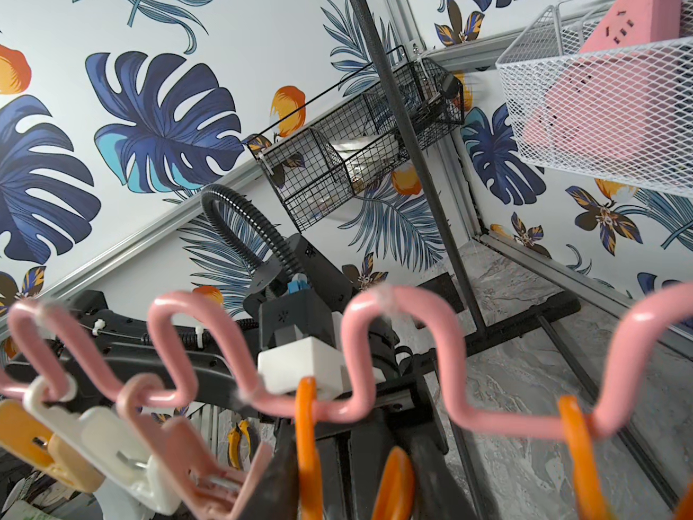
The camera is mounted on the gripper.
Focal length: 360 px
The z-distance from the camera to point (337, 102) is 70 cm.
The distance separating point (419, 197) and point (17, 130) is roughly 74 cm.
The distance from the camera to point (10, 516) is 82 cm.
